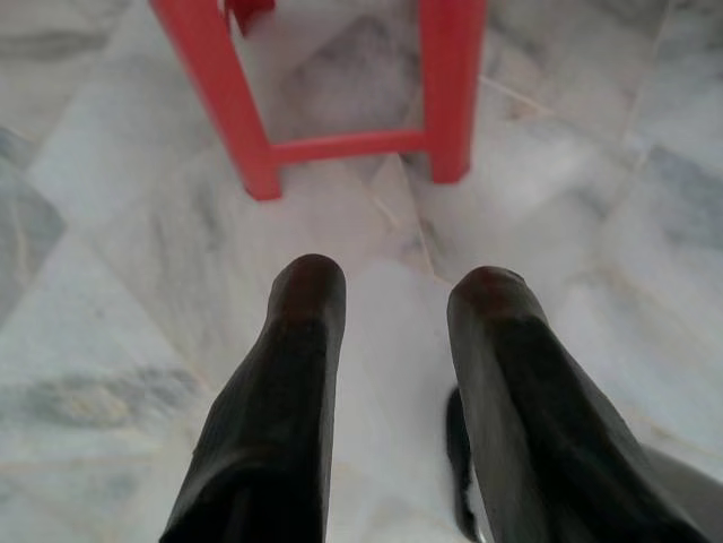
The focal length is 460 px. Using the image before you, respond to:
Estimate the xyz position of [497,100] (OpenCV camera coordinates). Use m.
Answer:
(0.207, -0.265, 0.712)

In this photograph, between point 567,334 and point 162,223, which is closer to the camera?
point 567,334

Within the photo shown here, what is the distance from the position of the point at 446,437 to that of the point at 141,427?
434 mm

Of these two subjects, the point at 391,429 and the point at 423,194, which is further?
the point at 423,194

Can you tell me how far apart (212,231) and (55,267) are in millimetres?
261

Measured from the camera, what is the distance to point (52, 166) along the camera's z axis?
30.75 inches

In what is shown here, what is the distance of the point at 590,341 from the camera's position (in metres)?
0.63

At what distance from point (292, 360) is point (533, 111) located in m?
0.74

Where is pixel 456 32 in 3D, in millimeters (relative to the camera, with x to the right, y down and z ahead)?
(83, -212, 407)

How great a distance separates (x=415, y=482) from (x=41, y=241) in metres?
0.69

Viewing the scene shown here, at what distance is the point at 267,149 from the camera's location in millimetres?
574

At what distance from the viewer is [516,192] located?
2.221ft

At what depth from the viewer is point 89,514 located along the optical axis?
25.43 inches

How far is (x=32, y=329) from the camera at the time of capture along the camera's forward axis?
2.307ft

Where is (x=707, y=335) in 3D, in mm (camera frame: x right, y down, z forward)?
(468, 88, 621)

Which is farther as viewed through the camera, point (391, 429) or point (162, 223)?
point (162, 223)

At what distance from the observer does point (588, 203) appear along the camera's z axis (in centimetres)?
66.8

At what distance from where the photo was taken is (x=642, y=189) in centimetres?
66.7

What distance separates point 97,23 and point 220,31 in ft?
2.07

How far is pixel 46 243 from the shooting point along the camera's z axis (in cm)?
73.4

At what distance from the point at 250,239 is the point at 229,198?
0.08 metres
